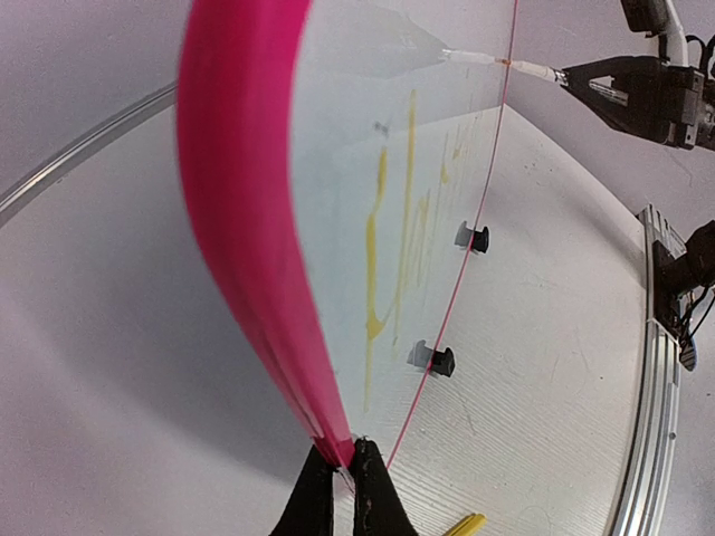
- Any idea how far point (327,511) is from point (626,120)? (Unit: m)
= 0.311
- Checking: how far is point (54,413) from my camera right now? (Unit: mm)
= 215
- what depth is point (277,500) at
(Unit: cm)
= 23.8
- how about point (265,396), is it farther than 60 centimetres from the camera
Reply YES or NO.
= NO
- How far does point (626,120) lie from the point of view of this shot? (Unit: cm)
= 22.3
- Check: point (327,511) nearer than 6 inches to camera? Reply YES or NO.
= YES
